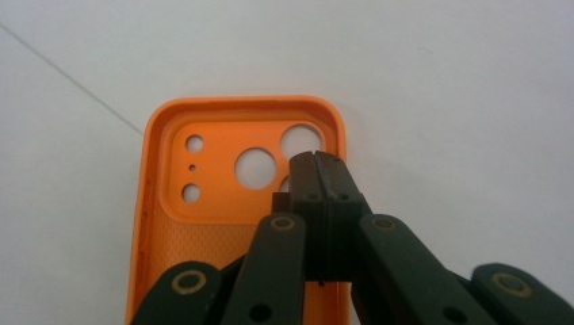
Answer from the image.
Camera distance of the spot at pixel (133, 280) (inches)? 4.1 inches
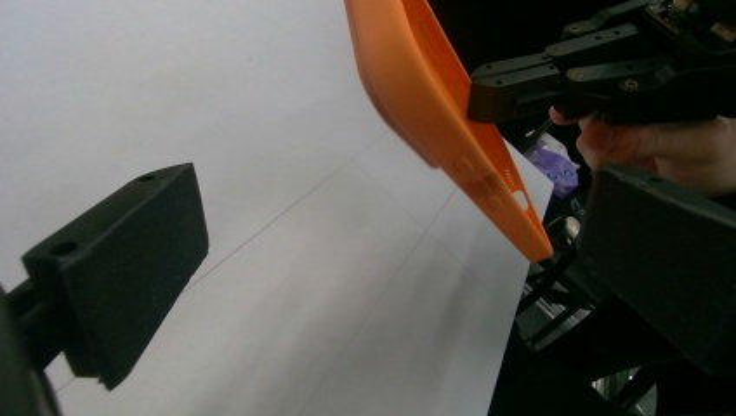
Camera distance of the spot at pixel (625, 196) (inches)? 3.0 inches
